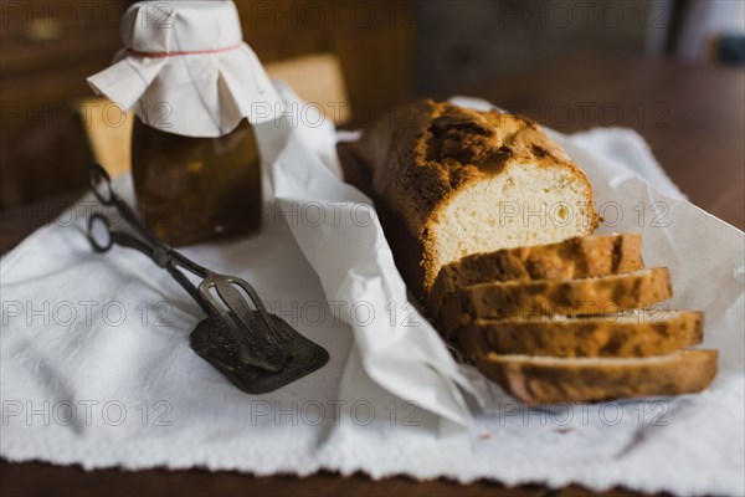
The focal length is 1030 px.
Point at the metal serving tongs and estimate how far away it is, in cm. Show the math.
Pixel: (221, 301)
Endpoints: (90, 179), (296, 378)
Span in pixels = √((296 - 90)² + (378 - 179)²) = 286 px
Real span ≈ 15.2 cm
Depth = focal length × real span / span in pixels = 1030 × 15.2 / 286 = 54.7 cm
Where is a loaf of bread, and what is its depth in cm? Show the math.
Pixel: (520, 257)
Endpoints: (375, 123), (692, 392)
Span in pixels = √((692 - 375)² + (392 - 123)²) = 416 px
Real span ≈ 21.7 cm
Depth = focal length × real span / span in pixels = 1030 × 21.7 / 416 = 53.7 cm
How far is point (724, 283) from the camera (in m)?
0.554
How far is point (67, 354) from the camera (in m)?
0.549
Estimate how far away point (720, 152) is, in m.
0.778
